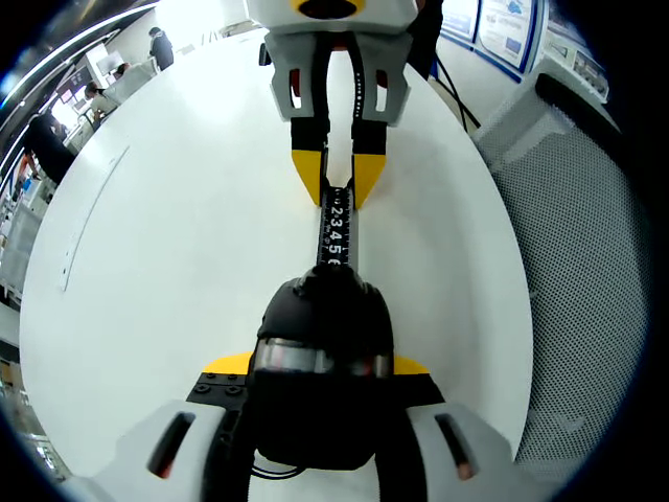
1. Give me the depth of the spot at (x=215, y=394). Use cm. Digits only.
6.3
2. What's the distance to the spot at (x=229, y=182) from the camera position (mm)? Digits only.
190
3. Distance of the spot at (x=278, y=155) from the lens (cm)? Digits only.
20.1
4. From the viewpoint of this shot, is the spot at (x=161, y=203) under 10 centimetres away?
No.
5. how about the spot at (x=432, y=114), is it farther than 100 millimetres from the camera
Yes.
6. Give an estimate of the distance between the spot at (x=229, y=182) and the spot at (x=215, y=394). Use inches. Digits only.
7.2
